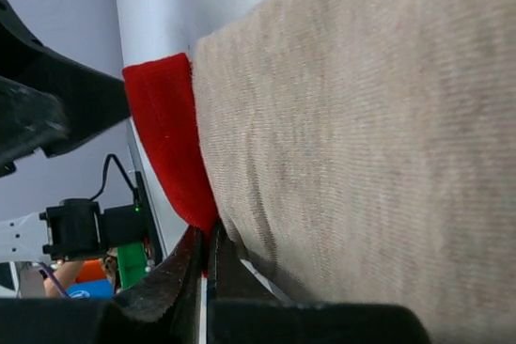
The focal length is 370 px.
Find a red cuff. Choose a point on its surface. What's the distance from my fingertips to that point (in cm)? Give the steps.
Where the fingertips would meet: pixel (209, 232), depth ≈ 14.9 cm
Red cuff: pixel (157, 85), depth ≈ 13.6 cm
Forward = object depth - fingertip depth = 13.6 - 14.9 = -1.3 cm
Right of the fingertips ≈ -1.9 cm
Down from the fingertips ≈ -5.6 cm
Straight-line distance = sqrt(forward^2 + right^2 + down^2) = sqrt((-1.3)^2 + (-1.9)^2 + (-5.6)^2) = 6.1 cm
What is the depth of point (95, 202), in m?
0.561
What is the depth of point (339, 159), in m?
0.075
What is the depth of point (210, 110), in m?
0.123
